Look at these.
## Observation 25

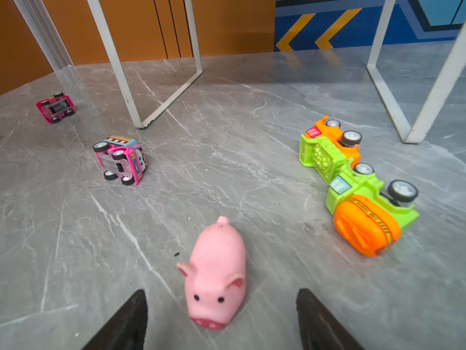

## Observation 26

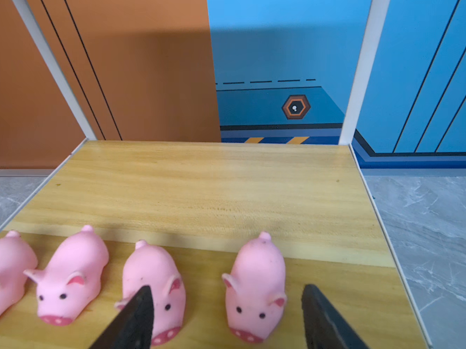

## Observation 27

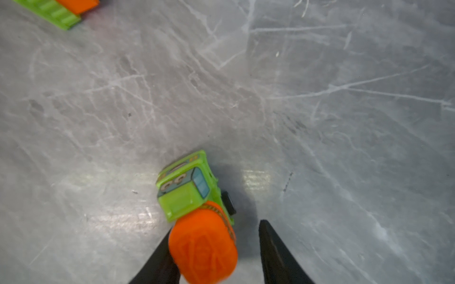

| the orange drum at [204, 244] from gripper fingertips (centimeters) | 3 |
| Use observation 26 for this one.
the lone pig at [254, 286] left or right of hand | right |
